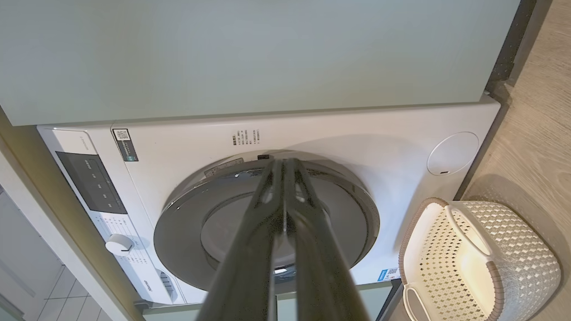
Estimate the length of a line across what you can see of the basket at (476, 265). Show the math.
Physical size ≈ 31.2 cm
Endpoints: (400, 265), (559, 265)
Size in the image = 559 - 400 = 159 px
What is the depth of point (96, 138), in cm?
42.6
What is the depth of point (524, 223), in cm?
46.9
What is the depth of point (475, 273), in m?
0.604
